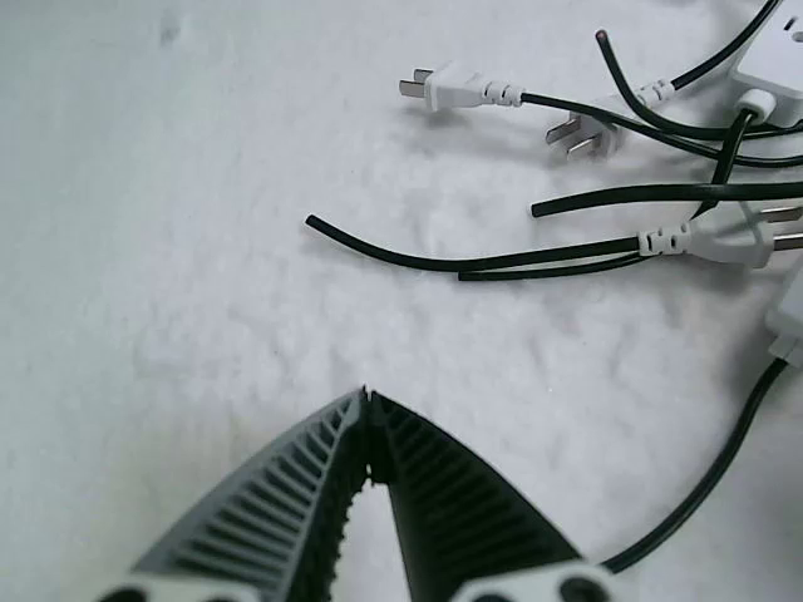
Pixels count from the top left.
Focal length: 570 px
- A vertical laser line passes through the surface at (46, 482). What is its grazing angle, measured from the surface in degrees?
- 90°.
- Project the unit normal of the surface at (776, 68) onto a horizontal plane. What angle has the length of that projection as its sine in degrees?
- 3°.
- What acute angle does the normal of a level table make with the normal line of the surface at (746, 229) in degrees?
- 14°.
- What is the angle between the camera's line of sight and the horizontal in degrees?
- 62°.
